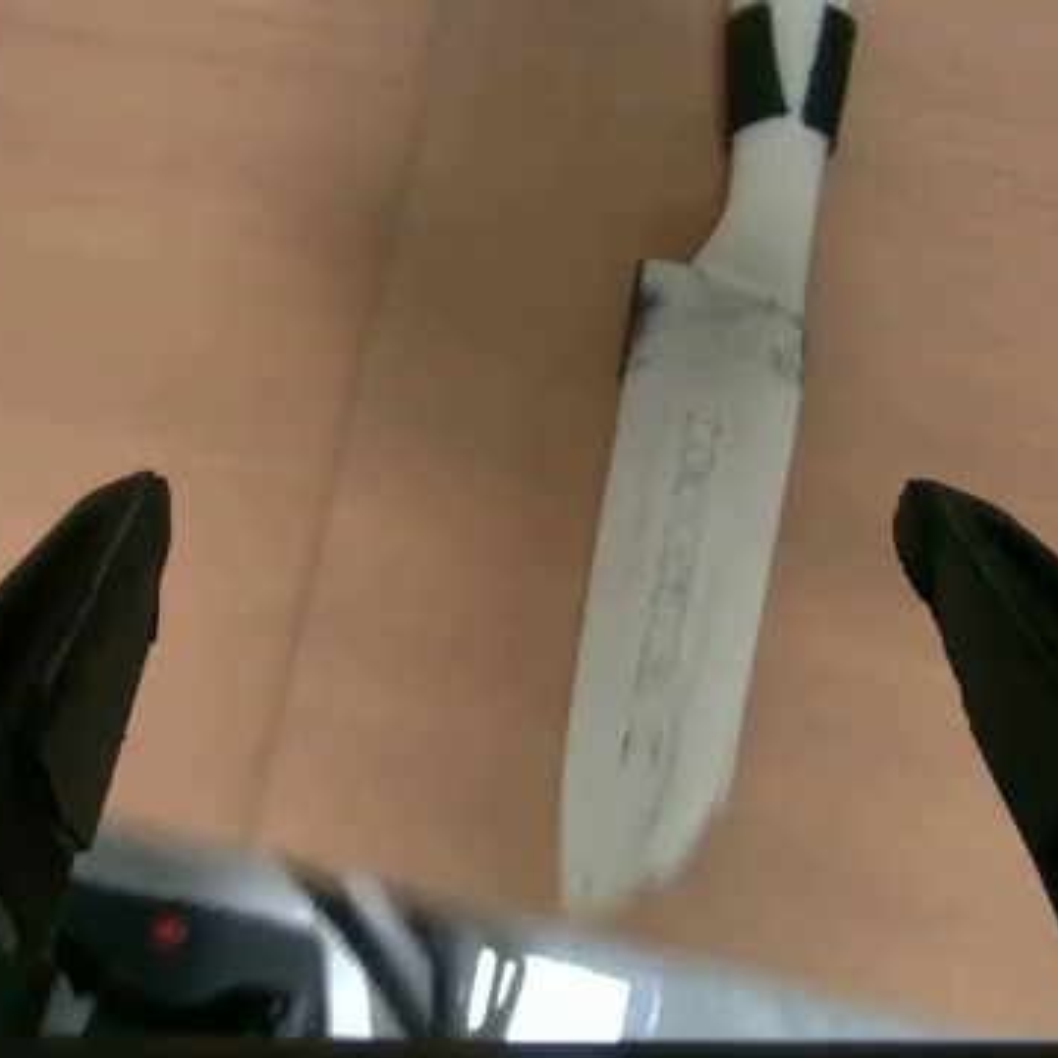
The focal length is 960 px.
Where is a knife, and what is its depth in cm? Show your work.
Position in the image: (702, 561)
Edges: (615, 444), (787, 472)
Span in pixels = √((787 − 615)² + (472 − 444)²) = 174 px
Physical span ≈ 4.2 cm
Depth = focal length × physical span / span in pixels = 960 × 4.2 / 174 = 23.2 cm
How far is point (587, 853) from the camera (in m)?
0.217
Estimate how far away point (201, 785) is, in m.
0.235
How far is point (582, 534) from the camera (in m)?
0.239
